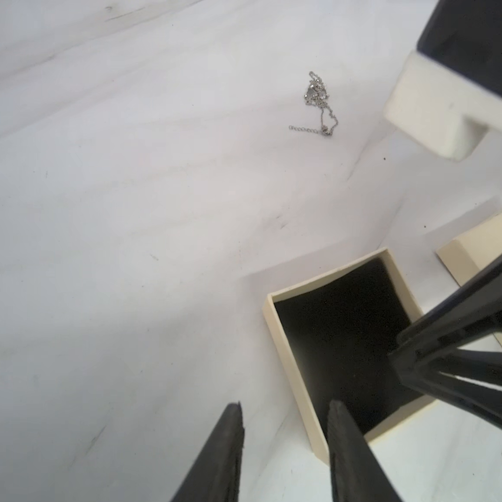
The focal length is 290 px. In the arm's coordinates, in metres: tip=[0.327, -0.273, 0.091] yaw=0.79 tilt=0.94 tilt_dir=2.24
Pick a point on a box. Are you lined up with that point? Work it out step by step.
Box: pixel (475, 247)
Going straight down, the gripper lands at: (263, 415)
Gap right in the picture: about 0.149 m
Gap up in the picture: about 0.103 m
Picture right, in the arm's axes = (cos(yaw), sin(yaw)) = (cos(0.79), sin(0.79)) = (0.704, 0.710)
Picture up, in the arm's axes = (-sin(yaw), cos(yaw)) = (-0.710, 0.704)
Move = gap right * picture right + gap up * picture up = 0.149 * (0.704, 0.710) + 0.103 * (-0.710, 0.704) = (0.032, 0.178) m
New position = tip + move = (0.327, -0.273) + (0.032, 0.178) = (0.359, -0.095) m
Length of the move = sqrt(0.032^2 + 0.178^2) = 0.181 m
Lined up (within 0.02 m)? 0.181 >= 0.02, so no
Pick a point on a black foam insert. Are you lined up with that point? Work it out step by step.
Black foam insert: pixel (344, 321)
Going straight down, the gripper lands at: (263, 415)
Gap right in the picture: about 0.046 m
Gap up in the picture: about 0.049 m
Picture right, in the arm's axes = (cos(yaw), sin(yaw)) = (cos(0.79), sin(0.79)) = (0.704, 0.710)
Picture up, in the arm's axes = (-sin(yaw), cos(yaw)) = (-0.710, 0.704)
Move = gap right * picture right + gap up * picture up = 0.046 * (0.704, 0.710) + 0.049 * (-0.710, 0.704) = (-0.002, 0.067) m
New position = tip + move = (0.327, -0.273) + (-0.002, 0.067) = (0.325, -0.206) m
Length of the move = sqrt((-0.002)^2 + 0.067^2) = 0.067 m
Lined up (within 0.02 m)? 0.067 >= 0.02, so no
